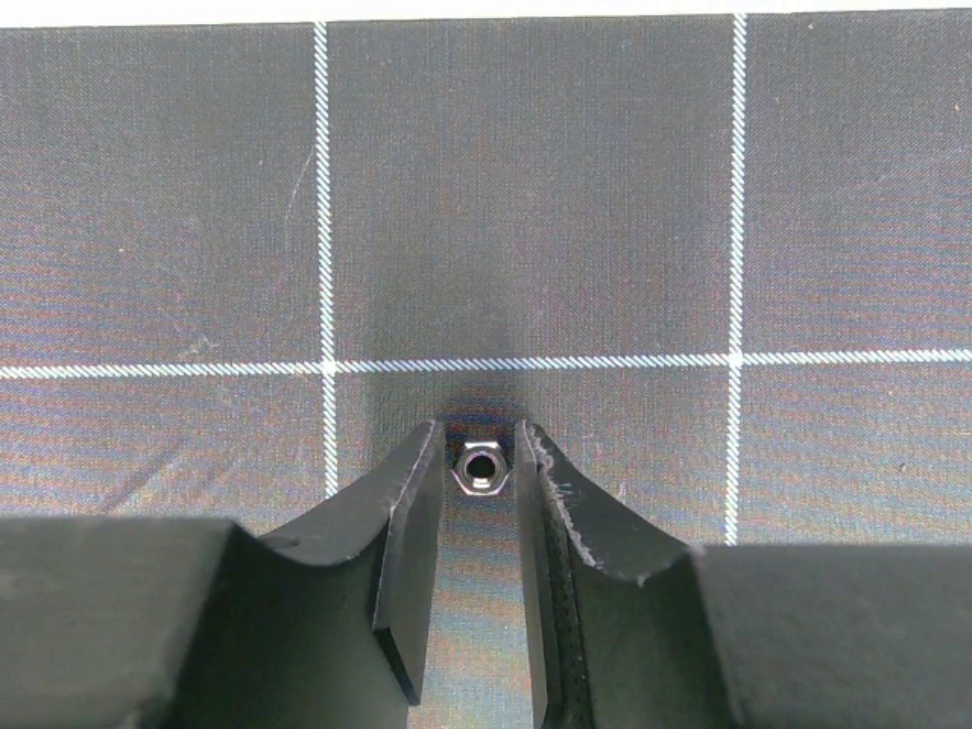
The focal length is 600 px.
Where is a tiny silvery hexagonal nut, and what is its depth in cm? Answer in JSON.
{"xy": [480, 471], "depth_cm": 15.1}
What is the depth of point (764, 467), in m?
0.15
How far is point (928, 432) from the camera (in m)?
0.15
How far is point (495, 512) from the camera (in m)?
0.15
